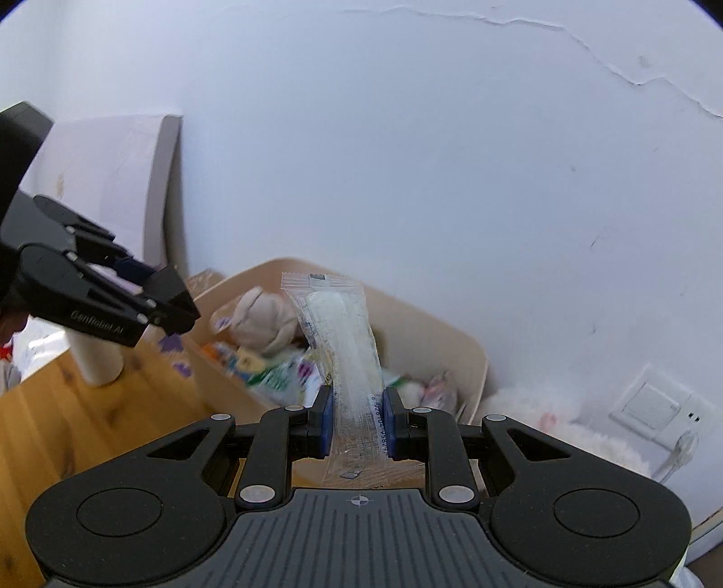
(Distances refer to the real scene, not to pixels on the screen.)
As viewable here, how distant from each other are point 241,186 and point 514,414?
48.2cm

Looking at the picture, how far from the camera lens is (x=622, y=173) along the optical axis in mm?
217

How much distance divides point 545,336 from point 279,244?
14.90 inches

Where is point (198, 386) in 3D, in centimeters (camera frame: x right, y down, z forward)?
(-17.2, 7.6, 33.1)

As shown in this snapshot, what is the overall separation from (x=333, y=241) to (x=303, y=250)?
0.055 metres

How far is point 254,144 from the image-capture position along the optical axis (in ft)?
1.383

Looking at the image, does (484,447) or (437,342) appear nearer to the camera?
(484,447)

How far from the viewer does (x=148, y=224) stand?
1.699 feet

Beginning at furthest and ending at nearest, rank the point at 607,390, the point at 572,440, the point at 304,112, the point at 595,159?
1. the point at 304,112
2. the point at 607,390
3. the point at 572,440
4. the point at 595,159

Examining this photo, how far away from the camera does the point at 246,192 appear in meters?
0.470

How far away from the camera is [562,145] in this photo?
0.240 meters

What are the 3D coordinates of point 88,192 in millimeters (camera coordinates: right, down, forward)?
(-657, -305, 585)

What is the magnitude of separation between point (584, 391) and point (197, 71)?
734 mm

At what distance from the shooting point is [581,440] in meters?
0.260

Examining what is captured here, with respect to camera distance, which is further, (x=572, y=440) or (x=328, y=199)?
(x=328, y=199)

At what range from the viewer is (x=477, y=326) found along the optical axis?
1.227ft

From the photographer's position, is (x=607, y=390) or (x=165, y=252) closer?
(x=607, y=390)

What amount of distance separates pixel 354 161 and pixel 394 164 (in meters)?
0.051

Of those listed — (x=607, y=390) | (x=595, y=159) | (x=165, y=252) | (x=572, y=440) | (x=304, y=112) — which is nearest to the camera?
(x=595, y=159)

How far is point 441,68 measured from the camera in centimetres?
26.1

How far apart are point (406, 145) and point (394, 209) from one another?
0.244 ft

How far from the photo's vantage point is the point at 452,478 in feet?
0.203

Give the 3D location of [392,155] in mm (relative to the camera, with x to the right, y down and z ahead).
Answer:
(37, -175, 336)
